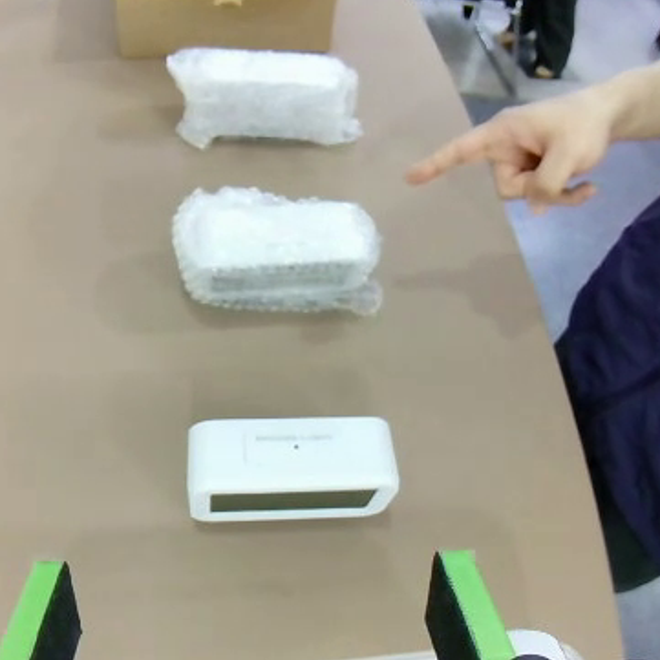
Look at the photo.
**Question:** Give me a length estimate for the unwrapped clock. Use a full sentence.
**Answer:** End to end, the unwrapped clock spans about 13.1 cm.

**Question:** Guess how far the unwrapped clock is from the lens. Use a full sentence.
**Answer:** In this image, the depth of the unwrapped clock is roughly 40.8 cm.

